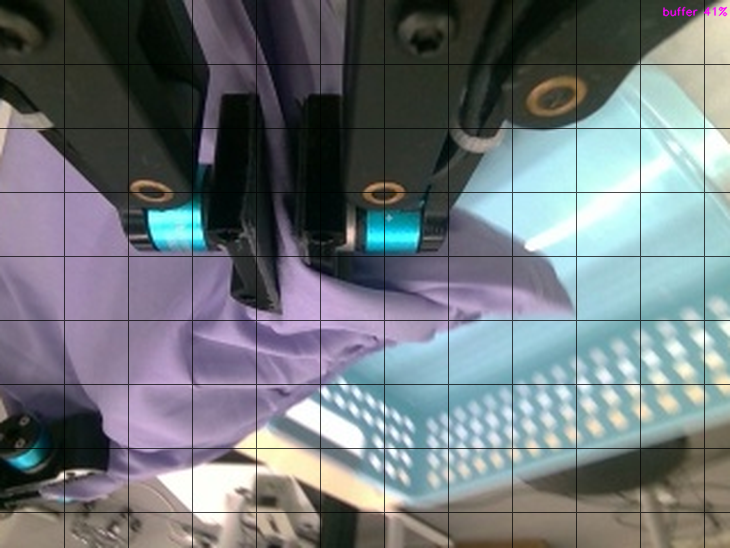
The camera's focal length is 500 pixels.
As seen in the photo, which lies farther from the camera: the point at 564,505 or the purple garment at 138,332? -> The point at 564,505
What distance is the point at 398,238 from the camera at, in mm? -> Roughly 89mm
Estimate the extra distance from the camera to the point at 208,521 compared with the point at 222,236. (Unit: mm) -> Roughly 2351mm
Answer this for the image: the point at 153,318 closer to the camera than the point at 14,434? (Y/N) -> Y
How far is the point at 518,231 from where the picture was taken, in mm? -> Roughly 306mm
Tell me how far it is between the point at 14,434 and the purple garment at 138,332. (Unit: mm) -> Roughly 78mm
